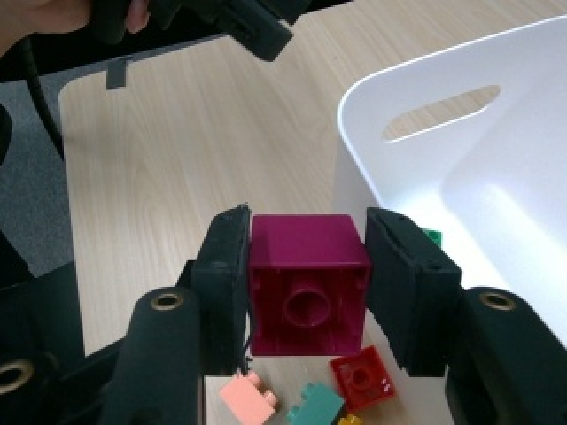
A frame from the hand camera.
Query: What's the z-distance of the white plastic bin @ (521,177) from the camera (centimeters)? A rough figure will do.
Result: 30 cm
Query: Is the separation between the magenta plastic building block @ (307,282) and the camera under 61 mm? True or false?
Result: false
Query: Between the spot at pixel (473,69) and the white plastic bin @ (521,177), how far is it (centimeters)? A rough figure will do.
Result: 12 cm
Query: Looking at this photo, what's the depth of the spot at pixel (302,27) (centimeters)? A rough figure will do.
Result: 46 cm
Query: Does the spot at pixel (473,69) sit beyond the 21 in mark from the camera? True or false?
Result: false
